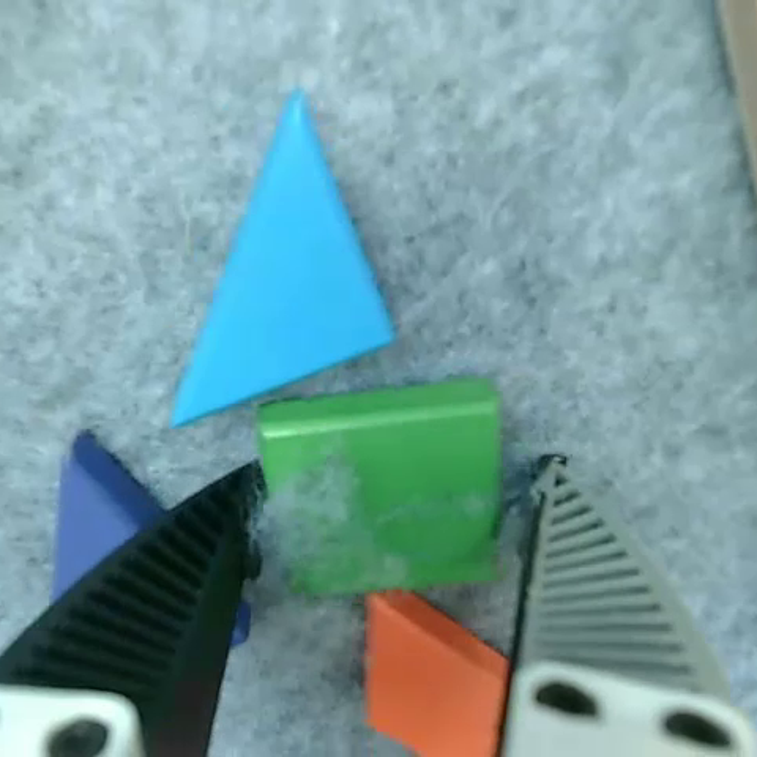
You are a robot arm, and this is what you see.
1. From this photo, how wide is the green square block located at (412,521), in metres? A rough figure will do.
0.03 m
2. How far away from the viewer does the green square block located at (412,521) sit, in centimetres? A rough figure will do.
10 cm
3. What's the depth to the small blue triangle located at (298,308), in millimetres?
91 mm
